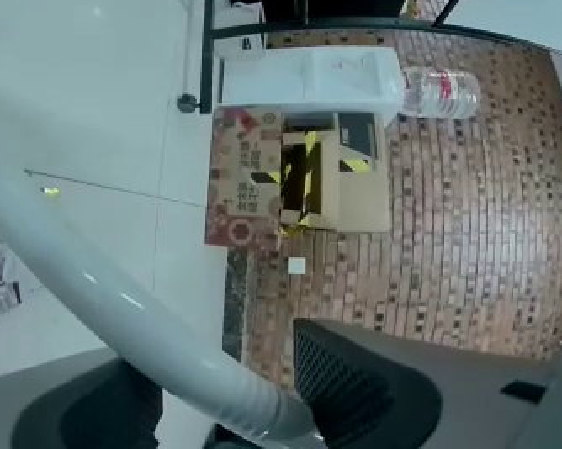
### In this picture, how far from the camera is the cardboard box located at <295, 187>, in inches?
about 39.8in

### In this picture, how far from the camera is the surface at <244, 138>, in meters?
about 1.009m

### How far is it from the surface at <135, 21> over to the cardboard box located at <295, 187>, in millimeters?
about 778mm

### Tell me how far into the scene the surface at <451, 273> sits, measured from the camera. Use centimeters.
about 137.5cm

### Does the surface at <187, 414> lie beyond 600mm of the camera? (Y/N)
Y

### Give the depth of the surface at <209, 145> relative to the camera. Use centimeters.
about 99.2cm

